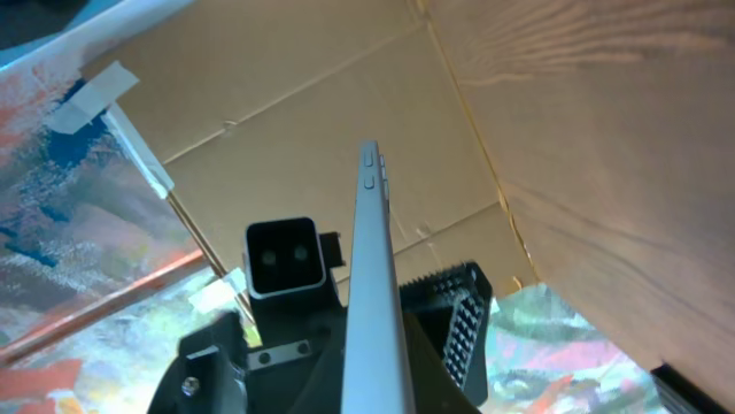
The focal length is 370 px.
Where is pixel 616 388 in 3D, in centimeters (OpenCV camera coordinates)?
(63.9, 46.4, 93.5)

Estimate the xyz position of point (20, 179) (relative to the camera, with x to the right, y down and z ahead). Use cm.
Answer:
(-64.2, -4.6, 68.9)

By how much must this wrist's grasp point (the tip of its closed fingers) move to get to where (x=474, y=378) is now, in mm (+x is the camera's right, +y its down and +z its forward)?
(47, 39, 62)

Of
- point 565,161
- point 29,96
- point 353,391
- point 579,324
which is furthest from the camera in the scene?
point 579,324

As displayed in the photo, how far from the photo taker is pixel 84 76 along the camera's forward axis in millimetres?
644

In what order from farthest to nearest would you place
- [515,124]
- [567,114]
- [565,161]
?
[515,124], [565,161], [567,114]

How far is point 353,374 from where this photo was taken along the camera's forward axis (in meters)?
0.065

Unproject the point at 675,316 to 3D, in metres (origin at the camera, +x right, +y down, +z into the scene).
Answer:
(0.327, 0.117, 0.386)

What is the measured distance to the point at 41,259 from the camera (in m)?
0.731

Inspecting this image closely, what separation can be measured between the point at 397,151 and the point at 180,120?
40.7 centimetres

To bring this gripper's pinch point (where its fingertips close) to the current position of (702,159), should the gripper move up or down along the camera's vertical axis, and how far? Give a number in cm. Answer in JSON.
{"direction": "up", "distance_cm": 6.7}

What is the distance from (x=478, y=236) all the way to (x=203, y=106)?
60.3cm

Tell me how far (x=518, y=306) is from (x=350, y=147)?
53.8 centimetres

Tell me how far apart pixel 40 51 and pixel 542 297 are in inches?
43.30

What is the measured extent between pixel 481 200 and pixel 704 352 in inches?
17.52

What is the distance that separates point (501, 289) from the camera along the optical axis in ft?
2.753

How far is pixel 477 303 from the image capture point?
149 mm

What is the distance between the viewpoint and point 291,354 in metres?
0.184

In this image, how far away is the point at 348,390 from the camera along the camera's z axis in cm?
6.2

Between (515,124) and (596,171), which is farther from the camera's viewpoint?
(515,124)

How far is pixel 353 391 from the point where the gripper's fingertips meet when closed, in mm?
33

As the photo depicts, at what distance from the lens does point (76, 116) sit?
0.663 m

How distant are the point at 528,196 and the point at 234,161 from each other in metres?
0.533

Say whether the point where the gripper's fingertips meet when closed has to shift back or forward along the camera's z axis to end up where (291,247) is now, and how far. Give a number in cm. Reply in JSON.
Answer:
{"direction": "forward", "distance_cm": 11.9}

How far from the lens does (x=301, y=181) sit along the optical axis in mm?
727

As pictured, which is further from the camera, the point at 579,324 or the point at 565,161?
the point at 579,324
